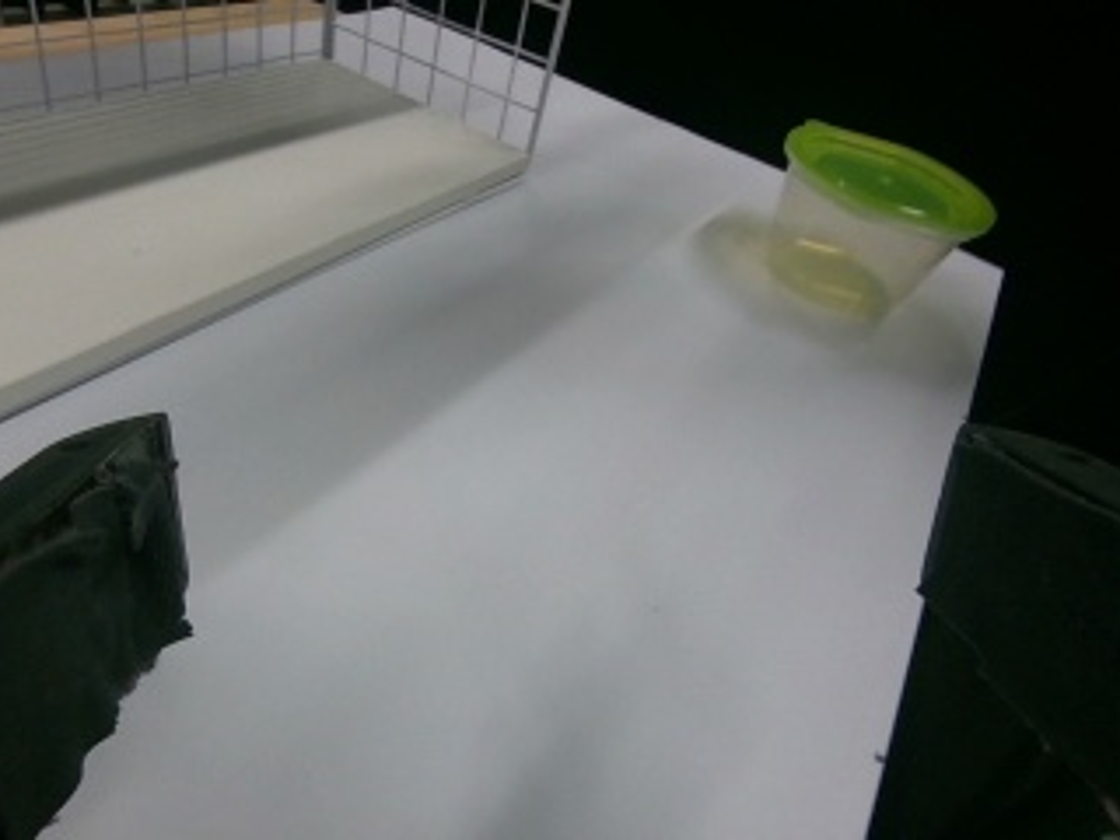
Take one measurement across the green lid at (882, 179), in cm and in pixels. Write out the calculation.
True span ≈ 10.3 cm
Opposite edges: (787, 151), (992, 211)
Span in pixels = √((992 - 787)² + (211 - 151)²) = 214 px
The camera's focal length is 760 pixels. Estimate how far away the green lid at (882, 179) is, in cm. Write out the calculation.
Depth = focal length × true span / span in pixels = 760 × 10.3 / 214 = 36.6 cm
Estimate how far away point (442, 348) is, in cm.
29.7
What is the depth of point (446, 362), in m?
0.290
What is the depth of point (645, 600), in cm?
22.5
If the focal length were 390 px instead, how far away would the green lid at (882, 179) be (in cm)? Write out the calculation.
Depth = focal length × true span / span in pixels = 390 × 10.3 / 214 = 18.8 cm
